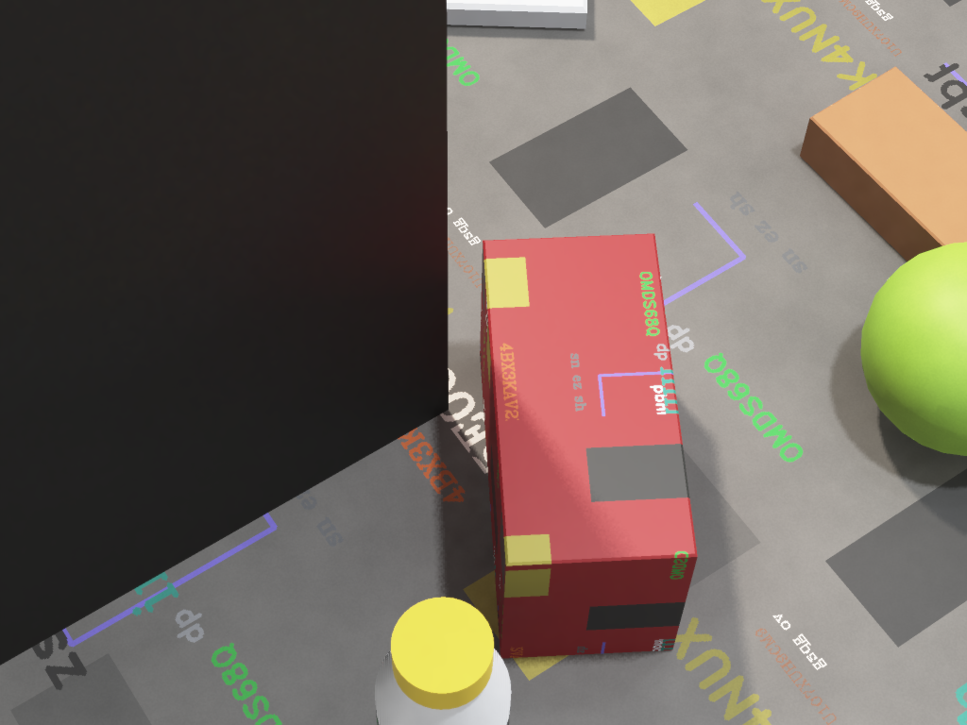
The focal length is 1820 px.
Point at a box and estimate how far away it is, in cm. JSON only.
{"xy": [894, 162], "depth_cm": 73.9}
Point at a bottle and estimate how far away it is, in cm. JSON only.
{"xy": [442, 669], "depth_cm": 52.6}
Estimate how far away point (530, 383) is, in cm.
62.1
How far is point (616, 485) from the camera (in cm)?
60.1
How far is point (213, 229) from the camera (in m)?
0.53
